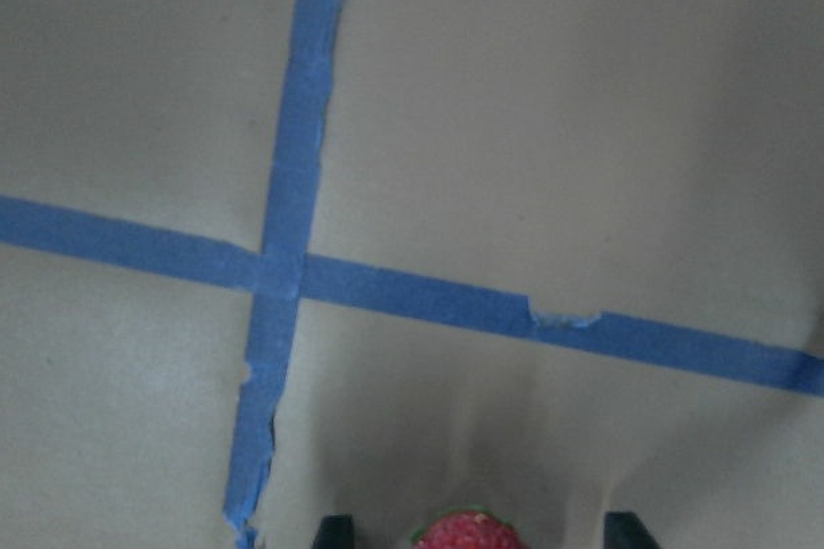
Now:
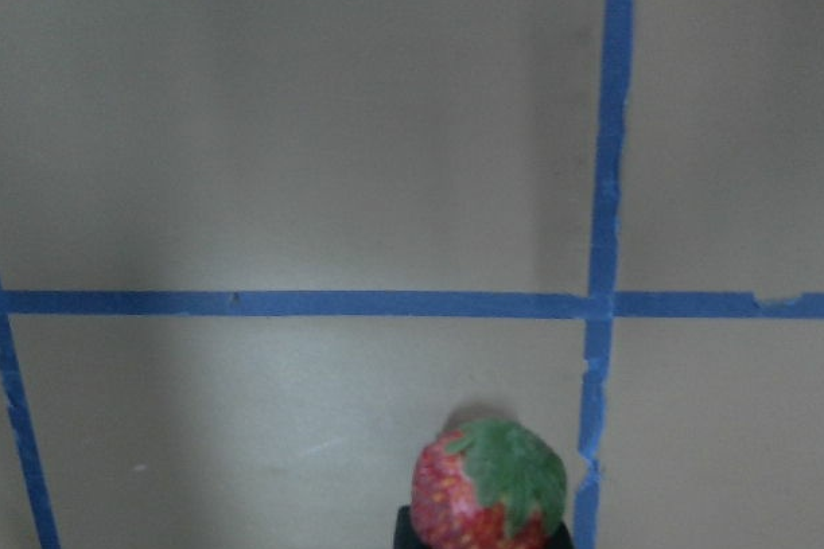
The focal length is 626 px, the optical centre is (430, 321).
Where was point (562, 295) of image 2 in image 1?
[217, 243]
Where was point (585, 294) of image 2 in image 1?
[255, 247]
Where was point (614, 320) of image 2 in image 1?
[301, 304]
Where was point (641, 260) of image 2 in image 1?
[356, 208]
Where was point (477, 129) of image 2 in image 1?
out of view
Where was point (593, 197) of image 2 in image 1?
[284, 77]
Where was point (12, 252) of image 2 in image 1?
out of view
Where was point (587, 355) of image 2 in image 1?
[252, 356]
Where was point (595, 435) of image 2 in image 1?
[255, 490]
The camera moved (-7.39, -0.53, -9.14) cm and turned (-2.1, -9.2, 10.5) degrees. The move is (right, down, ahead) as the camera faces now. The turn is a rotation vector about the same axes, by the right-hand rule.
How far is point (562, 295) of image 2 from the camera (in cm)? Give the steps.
In image 1: (217, 243)
Lens distortion: small
With the camera's turn undone = (217, 243) rotated by (2.1, 9.2, -10.5) degrees = (311, 253)
Disparity in x = 311 - 562 = -251 px
Pixels from centre = 311 - 430 = -119 px
Depth = (focal length * move right - pixels from centre * move ahead) / disparity = (626 * (-7.39) - (-119) * (-9.14)) / (-251) = (-4626.14 - 1087.66) / (-251) = -5713.8 / (-251) = 22.8 cm
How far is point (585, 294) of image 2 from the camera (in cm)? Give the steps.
In image 1: (255, 247)
Lens distortion: small
With the camera's turn undone = (255, 247) rotated by (2.1, 9.2, -10.5) degrees = (346, 250)
Disparity in x = 346 - 585 = -239 px
Pixels from centre = 346 - 430 = -84 px
Depth = (focal length * move right - pixels from centre * move ahead) / disparity = (626 * (-7.39) - (-84) * (-9.14)) / (-239) = (-4626.14 - 767.76) / (-239) = -5393.9 / (-239) = 22.6 cm
